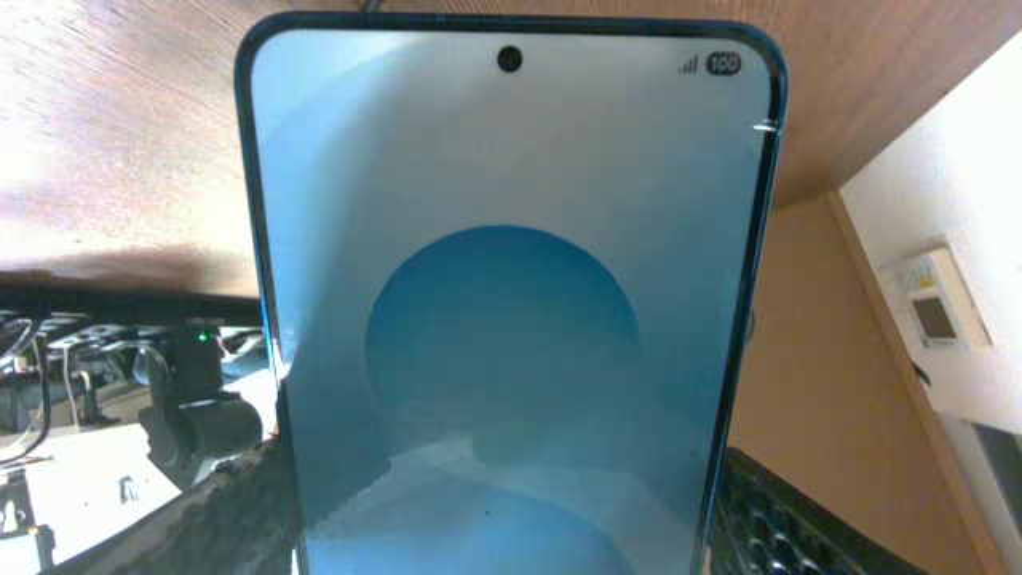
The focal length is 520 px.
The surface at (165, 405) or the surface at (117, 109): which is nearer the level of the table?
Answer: the surface at (117, 109)
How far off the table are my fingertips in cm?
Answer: 17.1 cm
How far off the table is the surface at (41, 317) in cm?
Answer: 1.9 cm
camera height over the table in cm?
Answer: 15.6 cm
